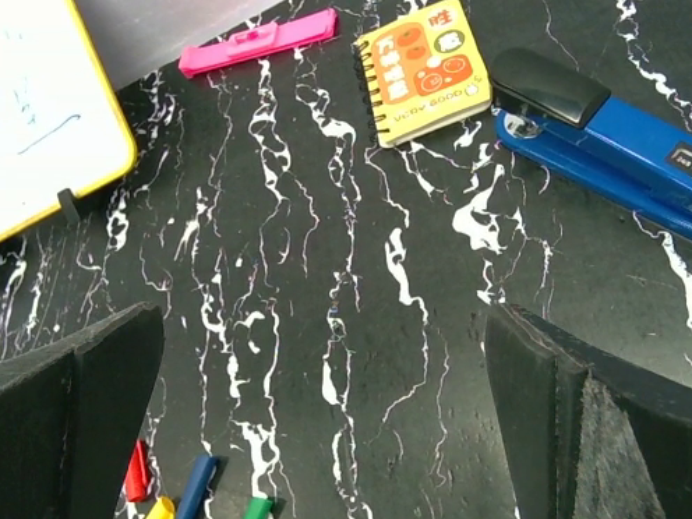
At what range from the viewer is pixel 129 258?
0.46 metres

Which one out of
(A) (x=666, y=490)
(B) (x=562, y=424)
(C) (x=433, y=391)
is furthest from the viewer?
(C) (x=433, y=391)

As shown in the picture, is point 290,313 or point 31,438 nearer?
point 31,438

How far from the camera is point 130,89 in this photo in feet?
1.83

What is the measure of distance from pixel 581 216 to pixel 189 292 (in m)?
0.27

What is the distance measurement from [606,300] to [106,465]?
9.62 inches

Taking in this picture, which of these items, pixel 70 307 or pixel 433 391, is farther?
pixel 70 307

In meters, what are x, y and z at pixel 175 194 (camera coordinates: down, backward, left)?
(-0.055, -0.462, 0.144)

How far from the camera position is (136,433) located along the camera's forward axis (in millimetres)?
130

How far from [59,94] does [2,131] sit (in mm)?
72

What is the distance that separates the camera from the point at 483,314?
0.30 meters

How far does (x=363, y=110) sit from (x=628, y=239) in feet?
0.67

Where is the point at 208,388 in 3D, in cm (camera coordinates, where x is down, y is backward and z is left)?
(8.6, -36.8, 9.2)

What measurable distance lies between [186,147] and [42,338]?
0.669ft

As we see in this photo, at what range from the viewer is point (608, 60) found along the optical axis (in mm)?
325

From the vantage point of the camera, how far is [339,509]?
11.70 inches

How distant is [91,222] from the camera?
0.50 metres

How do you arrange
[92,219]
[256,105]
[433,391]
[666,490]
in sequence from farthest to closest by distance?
[92,219], [256,105], [433,391], [666,490]

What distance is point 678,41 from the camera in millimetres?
310

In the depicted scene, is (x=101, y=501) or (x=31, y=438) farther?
(x=101, y=501)

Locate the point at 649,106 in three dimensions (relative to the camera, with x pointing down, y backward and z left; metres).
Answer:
(-0.086, -0.303, -0.171)

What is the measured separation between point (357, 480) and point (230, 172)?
25.7 centimetres

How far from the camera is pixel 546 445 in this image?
0.10 meters
